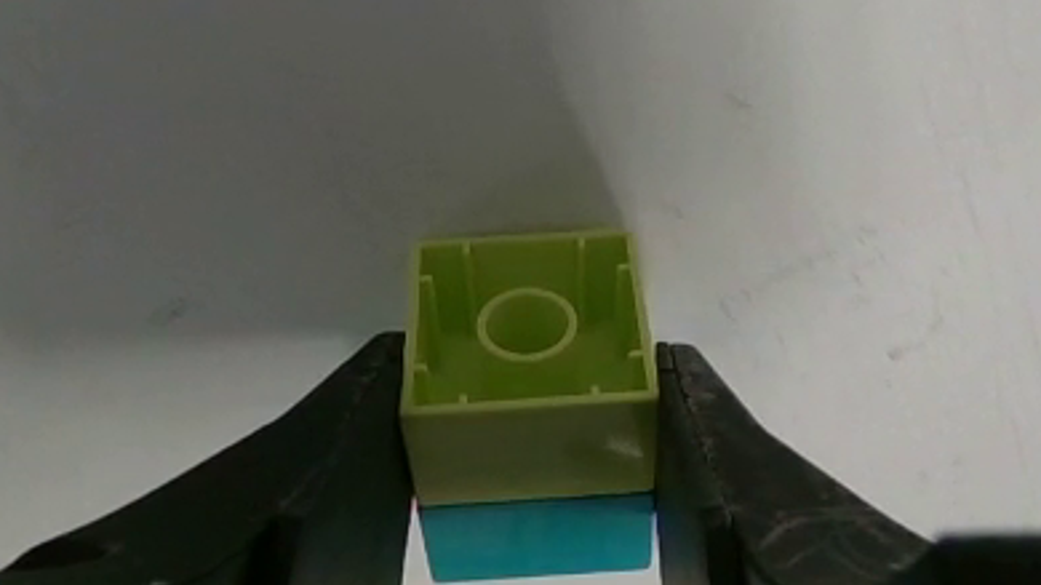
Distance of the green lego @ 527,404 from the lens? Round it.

13 cm

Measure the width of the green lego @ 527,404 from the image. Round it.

3 cm

